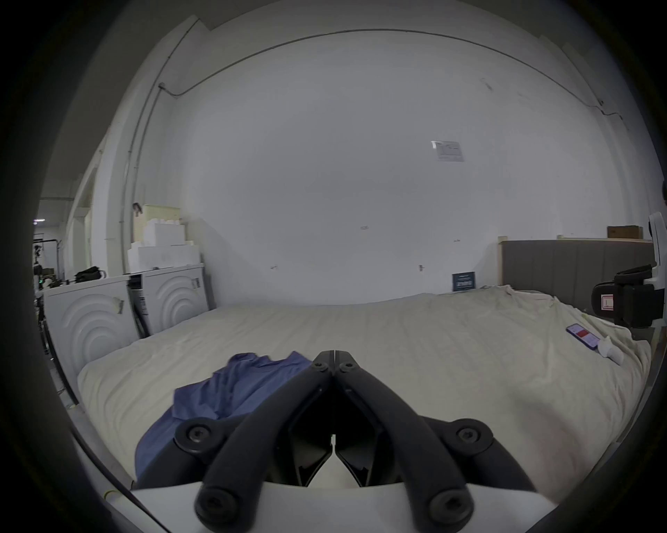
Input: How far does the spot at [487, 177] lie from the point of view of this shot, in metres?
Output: 1.04
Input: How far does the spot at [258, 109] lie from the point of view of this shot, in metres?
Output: 1.21
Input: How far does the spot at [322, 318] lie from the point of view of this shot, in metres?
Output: 0.96
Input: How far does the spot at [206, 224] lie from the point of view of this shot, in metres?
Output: 1.40
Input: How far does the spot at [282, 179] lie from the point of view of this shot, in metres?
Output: 1.26
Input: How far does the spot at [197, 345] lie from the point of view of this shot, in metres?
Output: 0.64
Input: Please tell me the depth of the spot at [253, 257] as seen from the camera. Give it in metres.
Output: 1.35
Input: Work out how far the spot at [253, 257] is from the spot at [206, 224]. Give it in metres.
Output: 0.56
